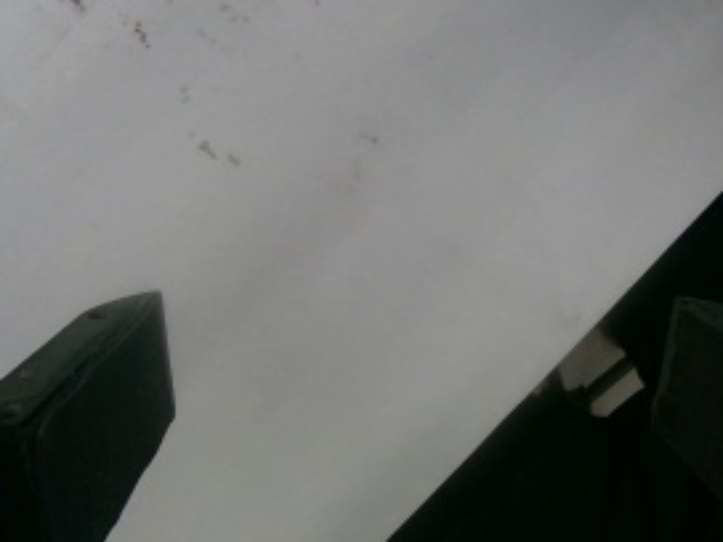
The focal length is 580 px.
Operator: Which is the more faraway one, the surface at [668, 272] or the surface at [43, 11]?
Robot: The surface at [668, 272].
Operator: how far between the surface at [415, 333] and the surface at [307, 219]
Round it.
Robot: 0.06 metres.
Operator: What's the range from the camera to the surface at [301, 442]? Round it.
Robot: 0.23 metres.
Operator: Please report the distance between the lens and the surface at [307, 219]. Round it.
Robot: 0.22 metres.
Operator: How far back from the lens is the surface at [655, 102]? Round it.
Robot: 0.23 metres.
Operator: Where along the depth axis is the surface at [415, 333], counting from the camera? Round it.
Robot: 0.23 metres.
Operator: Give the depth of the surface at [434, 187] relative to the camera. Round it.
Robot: 0.23 metres.
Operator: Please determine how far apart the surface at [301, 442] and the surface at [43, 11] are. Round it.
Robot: 0.18 metres.
